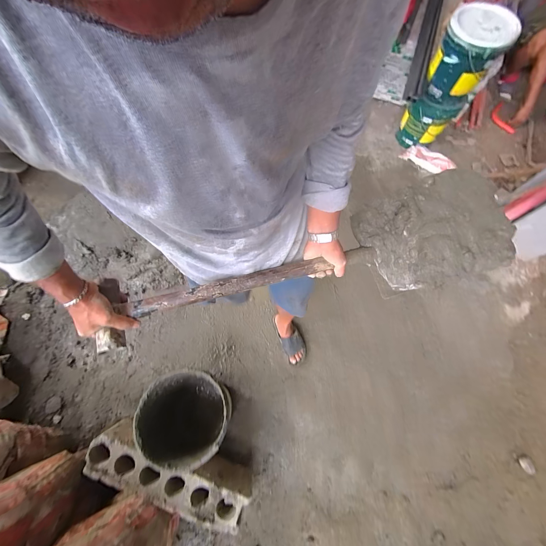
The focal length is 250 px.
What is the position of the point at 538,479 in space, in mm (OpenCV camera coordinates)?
(1175, 912, 1103)

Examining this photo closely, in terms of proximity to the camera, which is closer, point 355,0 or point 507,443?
point 355,0

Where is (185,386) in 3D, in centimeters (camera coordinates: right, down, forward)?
(-40.6, 52.8, 115.8)

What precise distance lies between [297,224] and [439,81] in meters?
1.553

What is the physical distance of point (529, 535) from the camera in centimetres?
103.6

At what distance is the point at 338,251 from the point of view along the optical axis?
1.721 feet

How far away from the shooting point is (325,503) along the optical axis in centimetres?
108.0

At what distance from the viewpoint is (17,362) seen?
1.186 meters

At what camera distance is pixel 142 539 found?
0.746m

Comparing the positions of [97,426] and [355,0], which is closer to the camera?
[355,0]

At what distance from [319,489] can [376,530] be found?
0.856 feet

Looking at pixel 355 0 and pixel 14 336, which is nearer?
pixel 355 0

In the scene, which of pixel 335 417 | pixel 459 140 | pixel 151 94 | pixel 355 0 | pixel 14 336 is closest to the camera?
pixel 151 94

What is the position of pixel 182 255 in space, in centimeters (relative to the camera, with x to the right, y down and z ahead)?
(-15.8, -3.1, 43.7)

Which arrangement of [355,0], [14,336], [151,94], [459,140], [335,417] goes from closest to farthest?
[151,94] < [355,0] < [335,417] < [14,336] < [459,140]

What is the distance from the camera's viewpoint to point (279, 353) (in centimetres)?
124.3

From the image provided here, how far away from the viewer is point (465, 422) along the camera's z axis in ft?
3.776

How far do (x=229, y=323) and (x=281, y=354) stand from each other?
30.8 cm

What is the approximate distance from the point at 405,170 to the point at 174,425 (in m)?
1.952

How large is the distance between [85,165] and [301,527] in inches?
57.45

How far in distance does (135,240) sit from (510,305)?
7.003 ft

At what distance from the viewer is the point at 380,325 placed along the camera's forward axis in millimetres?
1304

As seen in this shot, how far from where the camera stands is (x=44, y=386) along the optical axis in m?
1.176
